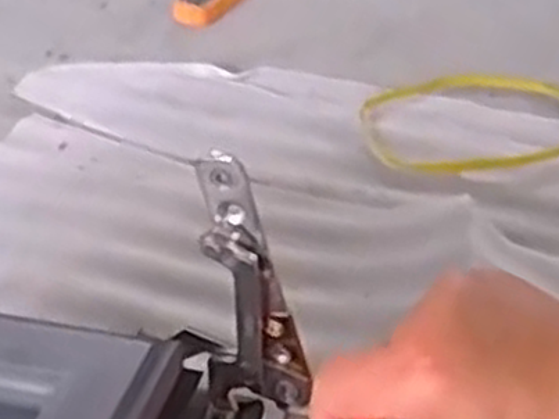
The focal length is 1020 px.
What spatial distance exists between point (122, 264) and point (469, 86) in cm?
54.7

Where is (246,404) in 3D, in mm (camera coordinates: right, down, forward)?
(-15, 90, 478)

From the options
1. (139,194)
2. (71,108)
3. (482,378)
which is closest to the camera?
(482,378)

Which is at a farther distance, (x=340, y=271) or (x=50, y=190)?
(x=50, y=190)

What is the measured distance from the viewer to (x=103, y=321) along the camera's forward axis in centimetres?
108.3

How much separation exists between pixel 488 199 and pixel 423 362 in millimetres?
876

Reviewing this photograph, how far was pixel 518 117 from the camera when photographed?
1337 millimetres

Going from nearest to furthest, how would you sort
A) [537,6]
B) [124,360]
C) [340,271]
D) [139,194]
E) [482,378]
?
[482,378] → [124,360] → [340,271] → [139,194] → [537,6]

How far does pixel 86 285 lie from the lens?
3.659 ft

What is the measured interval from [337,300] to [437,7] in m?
0.743

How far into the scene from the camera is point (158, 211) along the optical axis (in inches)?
47.21

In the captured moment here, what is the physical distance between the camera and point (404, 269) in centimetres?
107.8

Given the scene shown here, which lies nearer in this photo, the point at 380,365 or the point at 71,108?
the point at 380,365

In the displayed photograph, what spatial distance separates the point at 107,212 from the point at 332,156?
28.7 centimetres

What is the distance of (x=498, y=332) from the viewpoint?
1.210ft

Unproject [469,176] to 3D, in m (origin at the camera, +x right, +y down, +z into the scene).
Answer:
(0.233, -0.040, 1.229)

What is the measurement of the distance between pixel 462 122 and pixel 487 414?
0.991 m

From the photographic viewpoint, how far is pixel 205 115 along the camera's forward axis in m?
1.396

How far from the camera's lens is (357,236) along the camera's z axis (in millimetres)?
1158

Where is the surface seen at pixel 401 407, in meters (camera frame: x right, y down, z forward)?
(0.044, 0.071, 0.367)

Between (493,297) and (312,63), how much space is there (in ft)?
4.326

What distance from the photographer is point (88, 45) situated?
5.200 feet

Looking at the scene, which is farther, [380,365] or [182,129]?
[182,129]
